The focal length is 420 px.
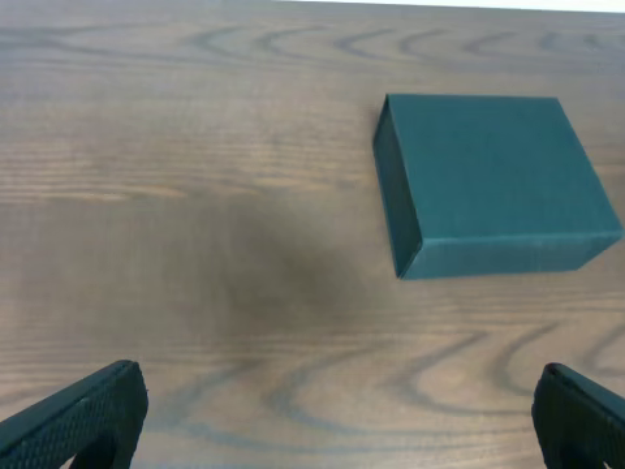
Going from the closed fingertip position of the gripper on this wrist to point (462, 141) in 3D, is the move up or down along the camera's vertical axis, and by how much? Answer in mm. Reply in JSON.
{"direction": "up", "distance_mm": 127}

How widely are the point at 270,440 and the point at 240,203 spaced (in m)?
0.233

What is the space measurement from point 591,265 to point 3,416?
580 millimetres

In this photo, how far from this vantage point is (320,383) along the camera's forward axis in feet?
1.230

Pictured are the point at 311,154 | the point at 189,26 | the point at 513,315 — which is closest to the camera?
the point at 513,315

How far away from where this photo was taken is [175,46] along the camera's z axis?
565mm

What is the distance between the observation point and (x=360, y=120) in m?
0.529

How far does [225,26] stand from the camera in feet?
1.945

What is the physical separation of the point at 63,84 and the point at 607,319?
67.0 cm

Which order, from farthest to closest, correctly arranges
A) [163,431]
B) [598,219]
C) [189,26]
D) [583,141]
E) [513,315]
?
1. [189,26]
2. [583,141]
3. [513,315]
4. [598,219]
5. [163,431]

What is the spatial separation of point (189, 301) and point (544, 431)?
1.168ft

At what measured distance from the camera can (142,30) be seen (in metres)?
0.573

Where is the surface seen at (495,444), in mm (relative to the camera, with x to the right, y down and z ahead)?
(161, 185, 361)

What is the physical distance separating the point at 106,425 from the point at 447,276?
39.1 centimetres

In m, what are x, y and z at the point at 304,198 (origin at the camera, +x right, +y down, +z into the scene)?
(-0.009, -0.039, 0.467)

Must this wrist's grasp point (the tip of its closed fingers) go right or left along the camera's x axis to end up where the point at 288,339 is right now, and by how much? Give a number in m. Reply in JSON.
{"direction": "left", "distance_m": 0.026}

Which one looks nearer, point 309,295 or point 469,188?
point 469,188

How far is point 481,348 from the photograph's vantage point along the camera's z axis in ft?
1.314

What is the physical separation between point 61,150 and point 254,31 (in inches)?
11.67

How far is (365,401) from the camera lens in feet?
1.215

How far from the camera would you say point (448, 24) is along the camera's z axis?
643 mm

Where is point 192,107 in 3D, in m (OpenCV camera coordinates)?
(-0.144, -0.152, 0.515)

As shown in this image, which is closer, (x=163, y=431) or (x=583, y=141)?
(x=163, y=431)

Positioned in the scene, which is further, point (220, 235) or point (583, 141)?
point (583, 141)

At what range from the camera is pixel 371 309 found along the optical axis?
412 mm

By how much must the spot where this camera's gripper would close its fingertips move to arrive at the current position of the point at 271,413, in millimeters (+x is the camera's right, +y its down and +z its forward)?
(-39, 118, 265)

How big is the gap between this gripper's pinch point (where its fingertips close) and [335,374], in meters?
0.299
